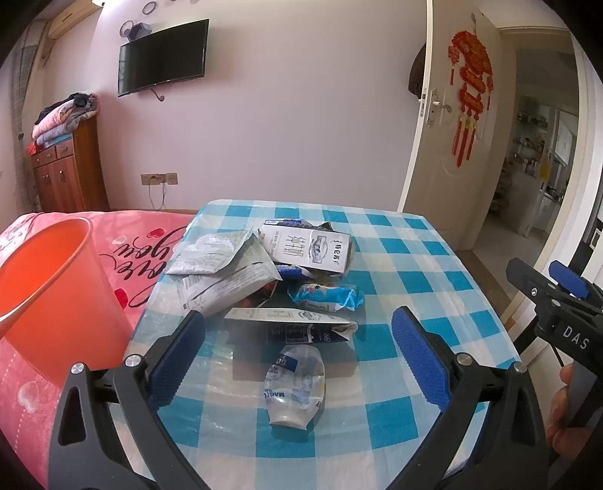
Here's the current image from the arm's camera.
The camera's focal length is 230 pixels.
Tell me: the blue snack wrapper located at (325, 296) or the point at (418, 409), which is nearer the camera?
Going with the point at (418, 409).
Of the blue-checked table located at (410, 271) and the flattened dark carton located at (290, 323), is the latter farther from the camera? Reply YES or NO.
NO
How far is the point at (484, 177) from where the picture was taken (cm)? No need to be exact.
About 123 centimetres from the camera.
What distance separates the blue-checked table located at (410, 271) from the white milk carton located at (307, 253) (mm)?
Around 212 millimetres, point to point.
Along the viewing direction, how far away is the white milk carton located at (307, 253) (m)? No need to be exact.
That's 0.31 metres.
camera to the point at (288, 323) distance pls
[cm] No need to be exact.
Its depth is about 22 centimetres.
